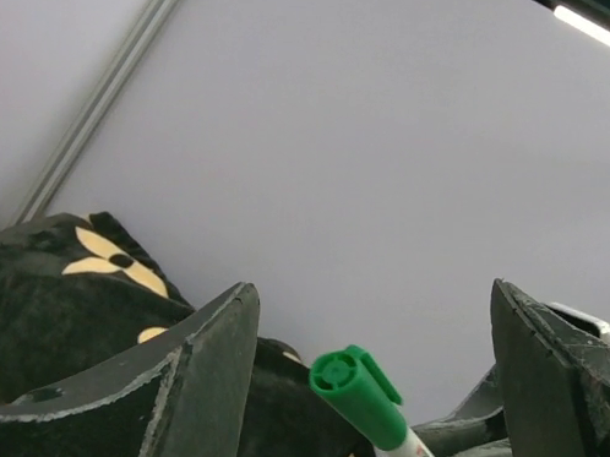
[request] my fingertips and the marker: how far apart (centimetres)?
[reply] 3.4
